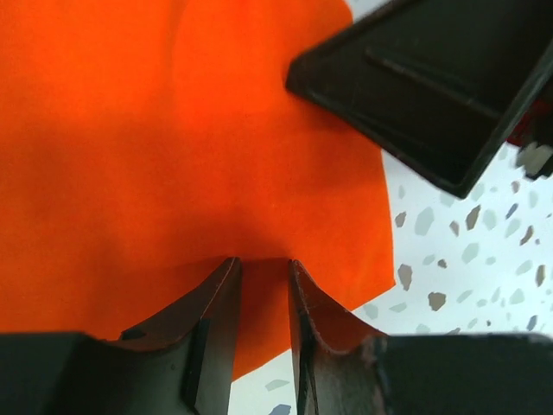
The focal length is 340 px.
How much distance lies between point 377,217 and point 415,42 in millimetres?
93

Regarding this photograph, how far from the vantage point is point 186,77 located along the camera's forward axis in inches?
5.03

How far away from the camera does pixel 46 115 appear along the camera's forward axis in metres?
0.111

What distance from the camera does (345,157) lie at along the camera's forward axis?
160 mm

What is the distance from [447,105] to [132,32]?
0.354 ft

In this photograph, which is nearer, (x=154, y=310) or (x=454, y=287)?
(x=154, y=310)

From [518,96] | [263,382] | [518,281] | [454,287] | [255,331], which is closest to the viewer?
[518,96]

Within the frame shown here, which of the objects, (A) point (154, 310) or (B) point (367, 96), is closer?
(B) point (367, 96)

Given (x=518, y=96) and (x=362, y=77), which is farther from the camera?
(x=362, y=77)

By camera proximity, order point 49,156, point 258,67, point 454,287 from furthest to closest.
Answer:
point 454,287
point 258,67
point 49,156

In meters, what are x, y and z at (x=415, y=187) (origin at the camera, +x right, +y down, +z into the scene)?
(0.090, -0.016, 0.228)

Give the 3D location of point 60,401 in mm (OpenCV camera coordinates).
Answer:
(-21, 18, 31)

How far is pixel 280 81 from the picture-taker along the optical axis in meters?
0.143

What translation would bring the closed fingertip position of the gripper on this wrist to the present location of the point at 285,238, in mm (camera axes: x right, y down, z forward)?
(10, -12, 8)

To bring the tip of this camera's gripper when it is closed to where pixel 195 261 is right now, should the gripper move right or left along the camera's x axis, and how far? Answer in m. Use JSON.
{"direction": "left", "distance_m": 0.028}

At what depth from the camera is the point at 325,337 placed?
69 millimetres

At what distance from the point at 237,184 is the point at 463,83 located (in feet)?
0.292

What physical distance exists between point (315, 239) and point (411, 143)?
0.069 metres

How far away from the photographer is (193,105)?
13.0cm

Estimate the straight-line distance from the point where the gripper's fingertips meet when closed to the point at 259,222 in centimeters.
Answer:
1.9

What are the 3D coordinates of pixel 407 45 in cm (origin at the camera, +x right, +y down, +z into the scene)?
(3.8, -5.1, 10.2)

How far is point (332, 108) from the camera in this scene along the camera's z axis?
124mm

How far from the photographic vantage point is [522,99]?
0.081m

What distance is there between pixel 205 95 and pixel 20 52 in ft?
0.194

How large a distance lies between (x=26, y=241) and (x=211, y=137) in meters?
0.075

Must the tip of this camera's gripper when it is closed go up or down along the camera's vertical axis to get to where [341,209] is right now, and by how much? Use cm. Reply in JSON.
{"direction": "up", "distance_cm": 2.5}

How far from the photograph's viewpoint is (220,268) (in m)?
0.128
